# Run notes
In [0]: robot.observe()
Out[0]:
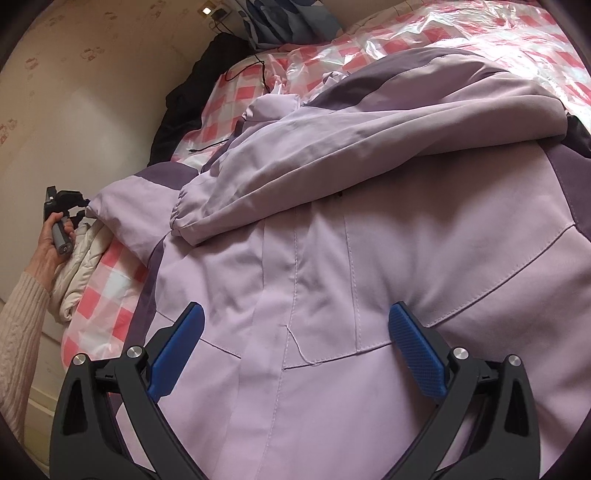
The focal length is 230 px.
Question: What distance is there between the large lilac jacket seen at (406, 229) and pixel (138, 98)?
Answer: 1014mm

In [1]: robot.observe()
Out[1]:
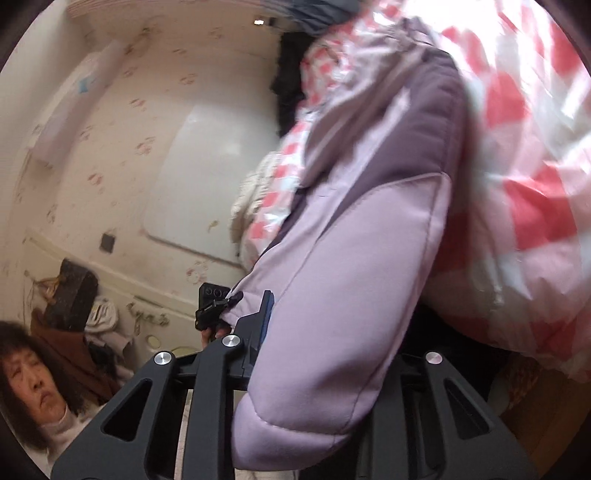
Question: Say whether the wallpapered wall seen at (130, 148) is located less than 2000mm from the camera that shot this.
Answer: Yes

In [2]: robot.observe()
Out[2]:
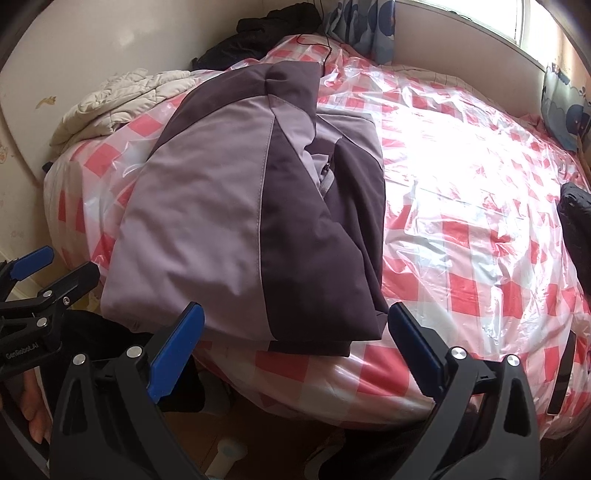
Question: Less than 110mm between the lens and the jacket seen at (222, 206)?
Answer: No

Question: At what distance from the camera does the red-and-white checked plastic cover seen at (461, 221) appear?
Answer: 319mm

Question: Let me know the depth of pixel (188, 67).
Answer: 614mm

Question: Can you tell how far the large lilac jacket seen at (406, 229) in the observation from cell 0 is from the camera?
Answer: 122mm

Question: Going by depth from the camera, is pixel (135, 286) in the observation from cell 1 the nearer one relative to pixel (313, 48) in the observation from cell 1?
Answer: No

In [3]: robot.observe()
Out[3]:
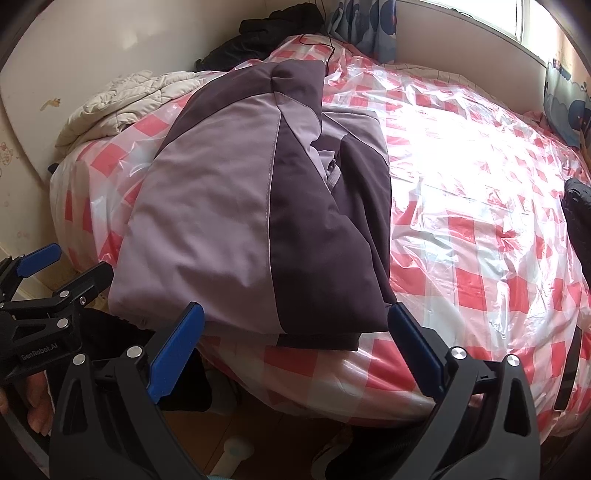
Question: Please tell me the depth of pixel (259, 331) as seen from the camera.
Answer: 166mm

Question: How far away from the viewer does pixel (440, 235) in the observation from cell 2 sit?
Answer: 305mm

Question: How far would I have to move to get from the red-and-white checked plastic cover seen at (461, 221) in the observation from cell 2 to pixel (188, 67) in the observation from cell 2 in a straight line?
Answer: 999mm

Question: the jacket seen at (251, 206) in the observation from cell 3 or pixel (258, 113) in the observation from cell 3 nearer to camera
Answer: The jacket seen at (251, 206) in the observation from cell 3

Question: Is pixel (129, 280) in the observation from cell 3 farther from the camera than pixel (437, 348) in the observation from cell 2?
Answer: Yes

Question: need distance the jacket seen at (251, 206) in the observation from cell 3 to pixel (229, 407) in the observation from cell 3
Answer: 582mm

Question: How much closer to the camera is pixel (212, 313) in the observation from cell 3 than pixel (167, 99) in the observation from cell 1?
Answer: 813mm

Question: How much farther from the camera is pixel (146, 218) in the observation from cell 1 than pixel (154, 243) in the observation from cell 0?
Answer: 671mm

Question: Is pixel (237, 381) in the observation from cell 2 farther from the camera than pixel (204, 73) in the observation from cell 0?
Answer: No

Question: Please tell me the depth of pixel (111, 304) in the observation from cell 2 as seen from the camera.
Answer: 151mm

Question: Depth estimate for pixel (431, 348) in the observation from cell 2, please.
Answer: 70mm

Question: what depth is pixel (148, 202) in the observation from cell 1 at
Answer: 939mm

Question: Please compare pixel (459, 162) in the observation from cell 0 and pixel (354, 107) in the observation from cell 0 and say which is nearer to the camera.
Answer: Pixel (459, 162) in the observation from cell 0

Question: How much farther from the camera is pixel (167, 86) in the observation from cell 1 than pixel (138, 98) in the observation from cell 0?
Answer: 361mm

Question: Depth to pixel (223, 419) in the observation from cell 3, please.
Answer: 505mm

